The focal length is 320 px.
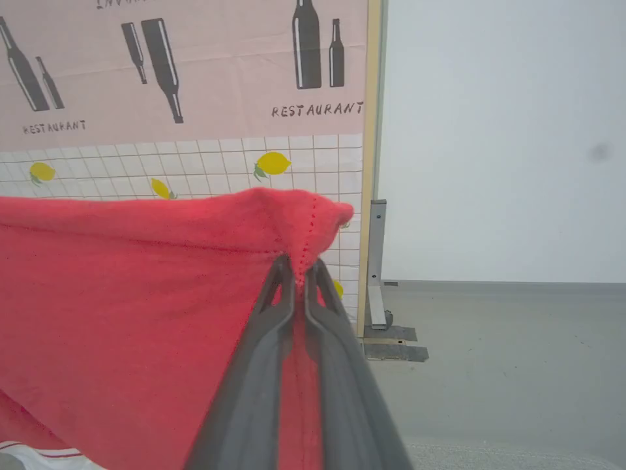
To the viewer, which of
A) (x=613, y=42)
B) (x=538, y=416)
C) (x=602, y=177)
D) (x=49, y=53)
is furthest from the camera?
(x=602, y=177)

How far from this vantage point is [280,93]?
0.607 m

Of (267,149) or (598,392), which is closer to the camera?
(267,149)

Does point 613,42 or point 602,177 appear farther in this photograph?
point 602,177

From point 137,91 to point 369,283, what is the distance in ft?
2.656

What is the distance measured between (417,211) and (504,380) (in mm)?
469

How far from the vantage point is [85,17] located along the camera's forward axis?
0.551 metres

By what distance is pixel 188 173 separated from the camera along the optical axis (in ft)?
2.359

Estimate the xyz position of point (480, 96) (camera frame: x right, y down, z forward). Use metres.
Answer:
(0.376, -0.310, 0.745)

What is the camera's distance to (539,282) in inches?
40.20

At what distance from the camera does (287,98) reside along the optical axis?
2.006 ft

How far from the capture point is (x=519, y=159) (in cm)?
81.7

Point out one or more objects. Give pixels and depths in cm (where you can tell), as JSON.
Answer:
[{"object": "garment", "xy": [66, 294]}, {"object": "plain pale wall", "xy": [541, 130], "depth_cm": 77.7}]

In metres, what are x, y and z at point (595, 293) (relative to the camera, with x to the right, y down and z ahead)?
(0.850, 0.176, 1.016)

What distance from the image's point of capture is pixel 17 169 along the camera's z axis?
752mm

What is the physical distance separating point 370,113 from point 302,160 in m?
0.161

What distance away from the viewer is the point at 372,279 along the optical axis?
3.390 ft

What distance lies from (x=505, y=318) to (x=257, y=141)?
86.0 cm
